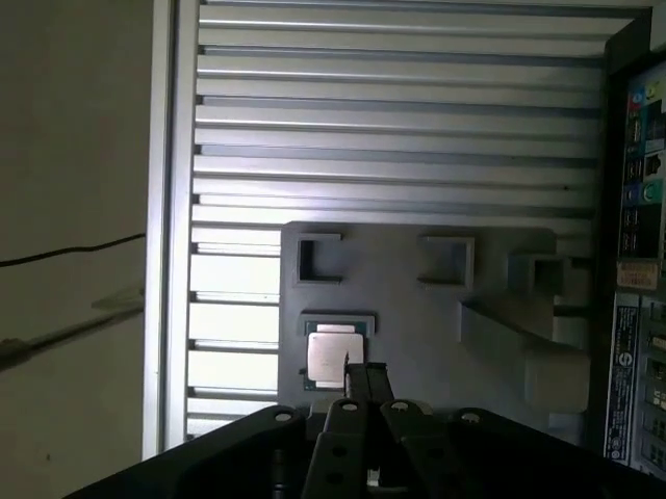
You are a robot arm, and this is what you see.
The camera is separated from the cpu @ (333, 356) by 31.2 centimetres.
Seen from the camera, the fixture plate @ (416, 321) lies at a depth of 32.6 centimetres.
From where the picture was taken, the computer case @ (635, 312) is about 30.9 centimetres away.
The spot at pixel (522, 101) has a depth from the camera of 32.4 centimetres.
Looking through the camera, the spot at pixel (21, 127) is about 116.4 centimetres away.
In this image, the depth of the spot at pixel (455, 301) is roughly 32.5 centimetres.
